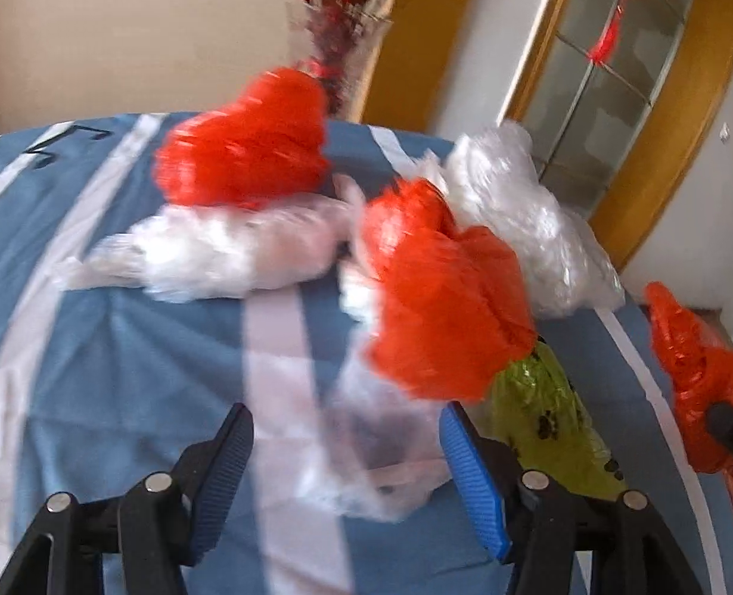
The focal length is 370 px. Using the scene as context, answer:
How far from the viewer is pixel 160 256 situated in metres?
0.150

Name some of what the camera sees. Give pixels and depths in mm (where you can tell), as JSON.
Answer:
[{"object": "blue striped tablecloth", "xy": [83, 379], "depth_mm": 117}, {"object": "clear bag", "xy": [369, 456]}]

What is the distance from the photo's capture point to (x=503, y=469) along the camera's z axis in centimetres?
8.0

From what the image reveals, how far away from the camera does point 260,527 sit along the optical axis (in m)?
0.102

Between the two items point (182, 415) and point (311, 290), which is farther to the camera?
point (311, 290)

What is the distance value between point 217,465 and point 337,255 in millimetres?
128

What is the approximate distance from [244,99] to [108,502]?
166 millimetres

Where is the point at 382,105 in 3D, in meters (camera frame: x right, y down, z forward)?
(0.040, -0.426, 0.734)

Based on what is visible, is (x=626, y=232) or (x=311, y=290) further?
(x=626, y=232)

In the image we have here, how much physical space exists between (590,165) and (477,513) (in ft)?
5.596

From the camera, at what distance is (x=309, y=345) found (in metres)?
0.164

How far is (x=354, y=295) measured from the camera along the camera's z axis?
167 millimetres

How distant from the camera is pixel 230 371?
14.3 centimetres

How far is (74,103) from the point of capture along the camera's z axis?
0.526m

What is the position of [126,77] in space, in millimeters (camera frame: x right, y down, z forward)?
(-490, -473, 539)

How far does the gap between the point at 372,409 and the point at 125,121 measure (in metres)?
0.391

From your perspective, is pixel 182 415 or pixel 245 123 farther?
pixel 245 123

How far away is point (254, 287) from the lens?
0.165 metres
